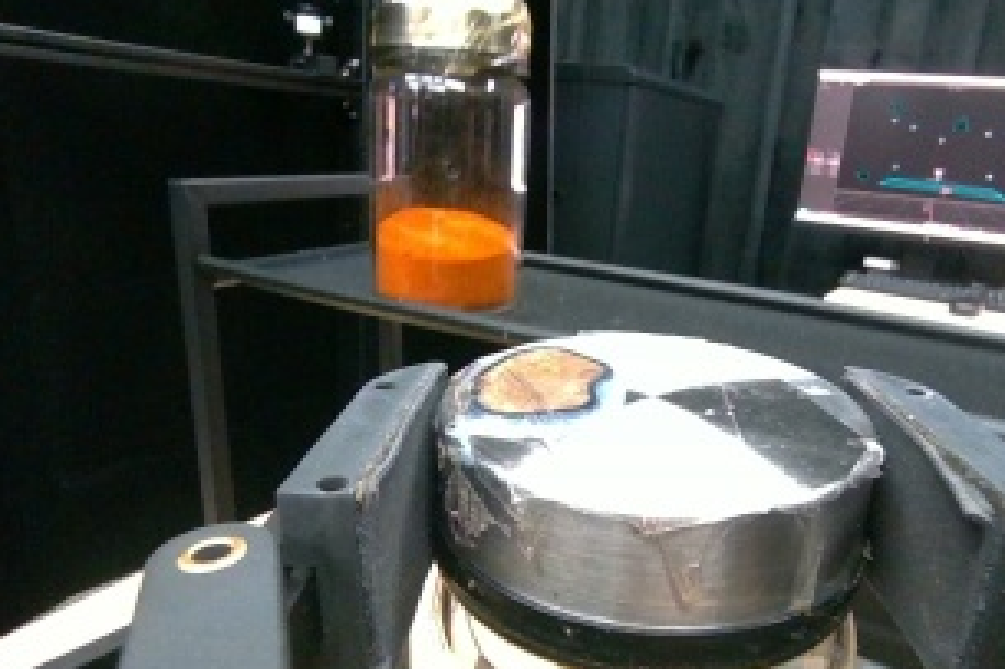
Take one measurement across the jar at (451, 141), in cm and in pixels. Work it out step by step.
Physical size: about 5.4 cm
Edges: (373, 141), (528, 141)
Size in the image = 528 - 373 = 155 px
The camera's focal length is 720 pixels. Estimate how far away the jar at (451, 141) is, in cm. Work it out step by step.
Depth = focal length * physical size / size in the image = 720 * 5.4 / 155 = 25.1 cm
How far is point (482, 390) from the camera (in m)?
0.094
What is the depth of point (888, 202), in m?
1.712
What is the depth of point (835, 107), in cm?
172.8
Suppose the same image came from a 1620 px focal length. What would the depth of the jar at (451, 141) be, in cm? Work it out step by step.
Depth = focal length * physical size / size in the image = 1620 * 5.4 / 155 = 56.4 cm
